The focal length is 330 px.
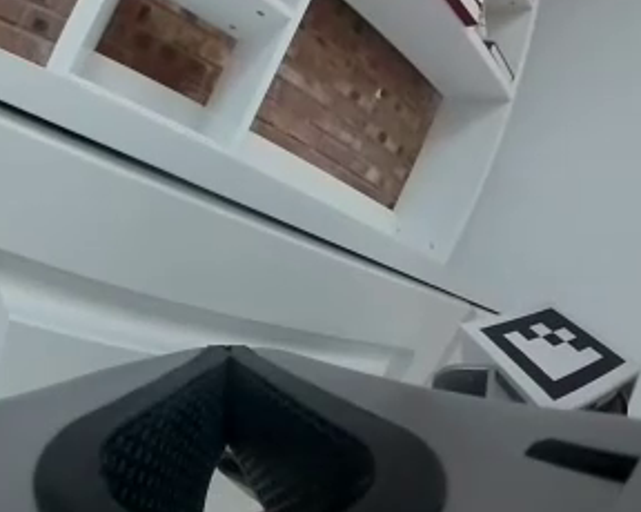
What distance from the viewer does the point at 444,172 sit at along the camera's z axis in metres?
1.033

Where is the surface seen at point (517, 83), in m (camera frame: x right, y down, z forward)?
(0.609, -0.468, 0.899)

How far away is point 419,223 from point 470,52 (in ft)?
1.661

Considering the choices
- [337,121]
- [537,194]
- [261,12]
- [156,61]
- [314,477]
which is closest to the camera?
[314,477]

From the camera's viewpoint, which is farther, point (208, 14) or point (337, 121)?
point (337, 121)

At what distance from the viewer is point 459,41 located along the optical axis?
2.392ft

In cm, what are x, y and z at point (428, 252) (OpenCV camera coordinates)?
(31.4, -0.5, 101.8)

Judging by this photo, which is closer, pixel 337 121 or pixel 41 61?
pixel 41 61

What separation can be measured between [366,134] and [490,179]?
549mm

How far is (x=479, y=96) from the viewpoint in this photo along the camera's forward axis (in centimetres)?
97.5

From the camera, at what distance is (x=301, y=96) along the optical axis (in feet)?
2.762

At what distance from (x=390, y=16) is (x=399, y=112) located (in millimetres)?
365

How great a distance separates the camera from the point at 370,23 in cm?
87.2

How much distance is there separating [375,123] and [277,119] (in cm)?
35.5

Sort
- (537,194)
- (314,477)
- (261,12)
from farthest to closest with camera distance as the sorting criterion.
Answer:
(537,194)
(261,12)
(314,477)

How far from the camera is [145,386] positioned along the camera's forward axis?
8.0cm

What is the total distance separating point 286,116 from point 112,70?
46.6 centimetres

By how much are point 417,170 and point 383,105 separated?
0.235 meters

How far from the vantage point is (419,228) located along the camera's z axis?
1058 millimetres

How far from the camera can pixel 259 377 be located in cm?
9.8

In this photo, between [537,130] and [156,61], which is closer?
[156,61]

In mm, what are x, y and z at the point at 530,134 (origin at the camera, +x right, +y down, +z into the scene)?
(791, -400, 1159)

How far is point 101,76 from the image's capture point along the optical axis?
47.7 centimetres
